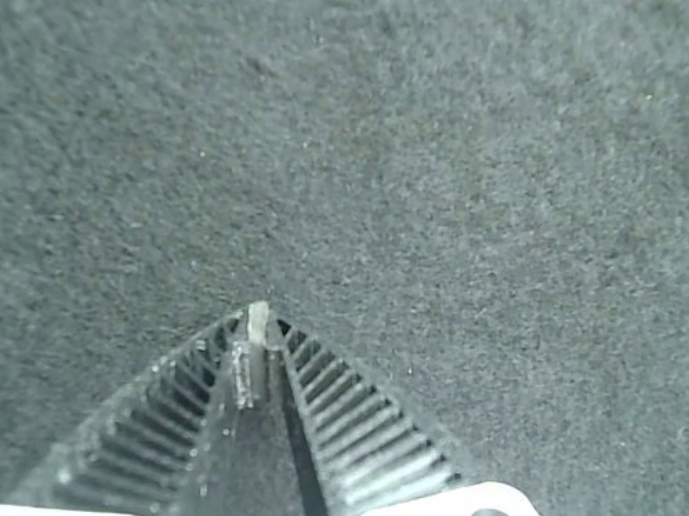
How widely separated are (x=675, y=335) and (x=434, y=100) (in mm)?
80

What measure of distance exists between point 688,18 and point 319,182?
8.8 centimetres

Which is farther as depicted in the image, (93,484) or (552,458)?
(552,458)

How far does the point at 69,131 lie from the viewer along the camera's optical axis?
4.48 inches

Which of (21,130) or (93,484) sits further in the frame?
(21,130)

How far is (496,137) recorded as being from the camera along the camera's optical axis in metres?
0.133

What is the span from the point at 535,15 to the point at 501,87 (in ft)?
0.052

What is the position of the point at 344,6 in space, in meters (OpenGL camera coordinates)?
(0.000, 0.049, -0.122)

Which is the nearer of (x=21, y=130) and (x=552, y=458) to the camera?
(x=21, y=130)

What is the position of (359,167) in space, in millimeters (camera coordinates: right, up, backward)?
(3, 18, -127)

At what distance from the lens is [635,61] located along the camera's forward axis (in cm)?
13.7

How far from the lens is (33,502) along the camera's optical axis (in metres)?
0.077

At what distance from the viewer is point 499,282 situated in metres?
0.138

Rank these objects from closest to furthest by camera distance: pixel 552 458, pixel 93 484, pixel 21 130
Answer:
pixel 93 484
pixel 21 130
pixel 552 458

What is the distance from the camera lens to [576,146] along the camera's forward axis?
0.450 feet

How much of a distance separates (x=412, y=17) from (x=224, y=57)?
0.126 ft

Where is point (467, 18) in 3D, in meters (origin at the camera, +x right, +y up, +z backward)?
(0.025, 0.049, -0.127)

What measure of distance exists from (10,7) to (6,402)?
0.073 metres

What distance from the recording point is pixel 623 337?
14.7cm

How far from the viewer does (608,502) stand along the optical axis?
0.153m

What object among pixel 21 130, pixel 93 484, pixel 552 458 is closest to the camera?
pixel 93 484

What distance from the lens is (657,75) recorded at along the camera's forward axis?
0.455 feet
